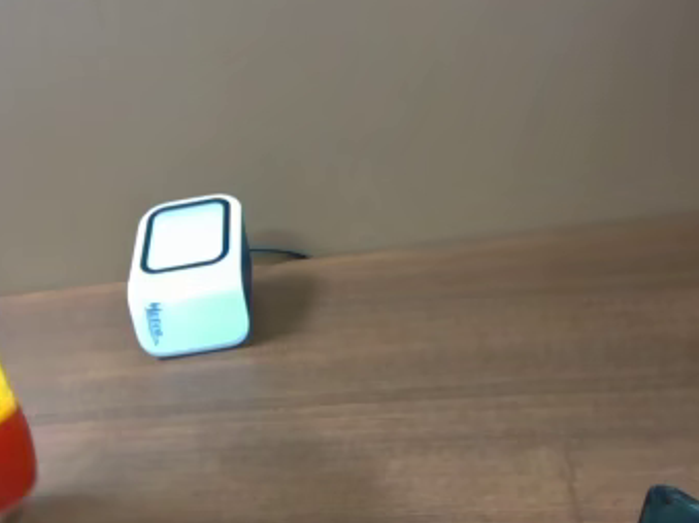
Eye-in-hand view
Q: Judge whether pixel (213, 365) lies more than 34 centimetres away from the camera. (Y/N)
A: Y
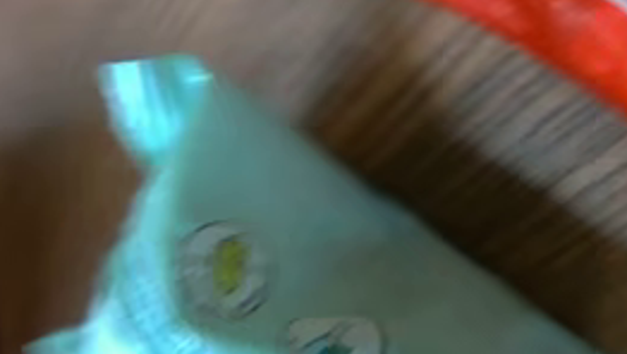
Q: Judge whether pixel (161, 319) lies more than 5 centimetres away from the camera. (Y/N)
A: Y
